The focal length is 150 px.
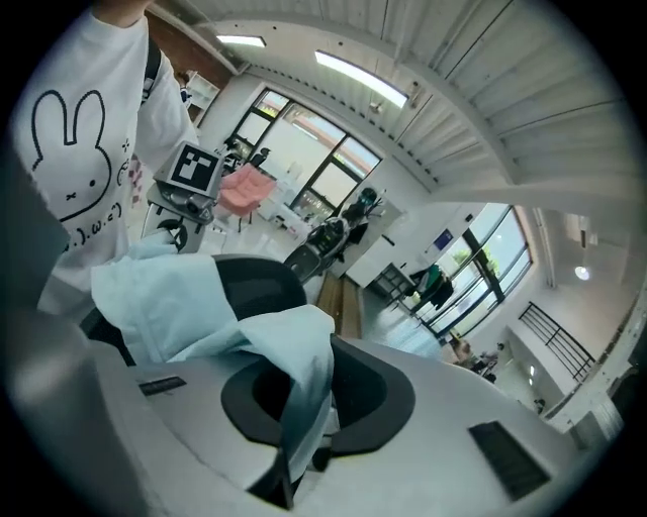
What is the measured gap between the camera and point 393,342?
2209 millimetres

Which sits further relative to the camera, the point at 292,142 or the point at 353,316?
the point at 292,142

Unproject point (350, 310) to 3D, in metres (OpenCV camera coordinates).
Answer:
(0.415, 0.804, 2.249)

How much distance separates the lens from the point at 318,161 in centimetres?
309.3

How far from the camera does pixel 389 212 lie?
2.537 meters

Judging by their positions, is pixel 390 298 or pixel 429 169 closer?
pixel 429 169

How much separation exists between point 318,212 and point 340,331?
2.609m

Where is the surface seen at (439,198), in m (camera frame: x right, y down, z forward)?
(2.130, -1.098, 2.305)

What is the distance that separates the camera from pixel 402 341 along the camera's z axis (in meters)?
2.403

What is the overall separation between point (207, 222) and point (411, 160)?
3.480 metres

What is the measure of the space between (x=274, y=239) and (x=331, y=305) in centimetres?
154.8

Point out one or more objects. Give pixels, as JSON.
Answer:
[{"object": "garment", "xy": [172, 298]}]

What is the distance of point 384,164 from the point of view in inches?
105.44

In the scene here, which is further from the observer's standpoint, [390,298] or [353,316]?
[390,298]

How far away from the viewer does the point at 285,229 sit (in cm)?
335.0

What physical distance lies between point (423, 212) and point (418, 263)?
1.114 metres

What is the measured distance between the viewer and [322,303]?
2.118m

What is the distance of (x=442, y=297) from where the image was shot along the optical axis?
9.763ft
